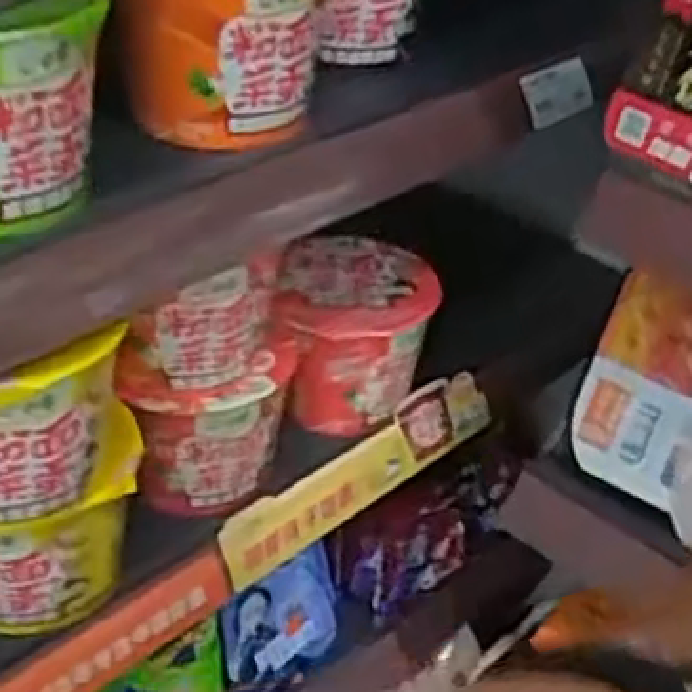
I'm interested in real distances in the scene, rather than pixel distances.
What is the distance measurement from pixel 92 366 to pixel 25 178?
0.338 feet

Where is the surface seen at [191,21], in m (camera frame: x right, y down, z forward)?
(-0.087, -0.182, 0.653)

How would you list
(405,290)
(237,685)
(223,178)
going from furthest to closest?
(237,685) → (405,290) → (223,178)

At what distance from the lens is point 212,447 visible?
79.3 centimetres

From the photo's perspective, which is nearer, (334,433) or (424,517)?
(334,433)

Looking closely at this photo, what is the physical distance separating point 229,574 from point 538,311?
42.2cm

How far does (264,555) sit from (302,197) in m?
0.288

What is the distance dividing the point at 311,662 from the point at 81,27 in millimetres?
711

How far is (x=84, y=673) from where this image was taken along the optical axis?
0.748 m

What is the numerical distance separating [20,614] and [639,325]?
46.2 centimetres

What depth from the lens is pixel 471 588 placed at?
3.940 ft

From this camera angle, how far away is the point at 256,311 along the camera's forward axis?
2.507ft

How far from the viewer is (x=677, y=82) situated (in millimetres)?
678

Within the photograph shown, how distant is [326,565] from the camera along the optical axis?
1076 mm

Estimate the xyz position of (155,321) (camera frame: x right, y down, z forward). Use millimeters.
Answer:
(-118, -15, 711)

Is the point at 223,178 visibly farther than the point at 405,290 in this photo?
No

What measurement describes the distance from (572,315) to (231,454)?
42.8 centimetres

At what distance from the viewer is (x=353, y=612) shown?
3.679 ft

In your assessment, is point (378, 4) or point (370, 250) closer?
point (378, 4)

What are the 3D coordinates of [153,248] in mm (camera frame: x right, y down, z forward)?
(-101, -51, 606)

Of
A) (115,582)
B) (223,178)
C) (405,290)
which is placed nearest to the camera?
(223,178)

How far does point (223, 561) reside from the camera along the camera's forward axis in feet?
2.704

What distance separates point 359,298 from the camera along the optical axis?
91.4 centimetres
